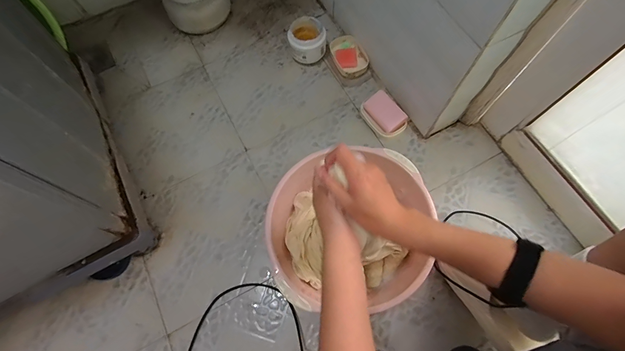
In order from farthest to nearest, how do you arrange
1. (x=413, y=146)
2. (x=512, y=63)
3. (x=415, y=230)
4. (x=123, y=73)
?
(x=123, y=73), (x=413, y=146), (x=512, y=63), (x=415, y=230)

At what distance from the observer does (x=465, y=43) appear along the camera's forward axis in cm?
53.0

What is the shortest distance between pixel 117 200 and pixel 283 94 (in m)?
0.469

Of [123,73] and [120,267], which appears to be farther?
[123,73]

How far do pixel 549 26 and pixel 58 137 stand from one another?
2.688ft

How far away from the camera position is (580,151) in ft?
1.926

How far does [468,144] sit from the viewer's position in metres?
0.782

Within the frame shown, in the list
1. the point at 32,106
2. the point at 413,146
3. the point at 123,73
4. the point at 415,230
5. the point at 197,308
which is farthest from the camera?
the point at 123,73

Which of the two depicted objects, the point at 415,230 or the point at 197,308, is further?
the point at 197,308

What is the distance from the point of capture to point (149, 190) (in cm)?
75.9

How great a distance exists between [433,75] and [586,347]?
1.656ft

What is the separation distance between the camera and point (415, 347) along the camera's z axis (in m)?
0.613

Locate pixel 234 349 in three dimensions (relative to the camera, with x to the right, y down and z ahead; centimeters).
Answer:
(-15.7, 35.0, 62.6)

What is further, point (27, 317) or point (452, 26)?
point (27, 317)

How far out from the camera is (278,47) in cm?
92.1

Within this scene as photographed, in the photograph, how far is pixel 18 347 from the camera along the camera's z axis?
63.2cm

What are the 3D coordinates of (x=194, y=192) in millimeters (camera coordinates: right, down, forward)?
(-281, 40, 747)

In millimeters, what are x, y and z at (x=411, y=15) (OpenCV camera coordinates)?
(200, -322, 629)

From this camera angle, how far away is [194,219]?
72.1cm

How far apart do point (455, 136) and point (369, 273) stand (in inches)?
16.34

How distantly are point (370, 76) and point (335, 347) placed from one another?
2.405 ft

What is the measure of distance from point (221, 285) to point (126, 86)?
24.58 inches

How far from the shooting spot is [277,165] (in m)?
0.772
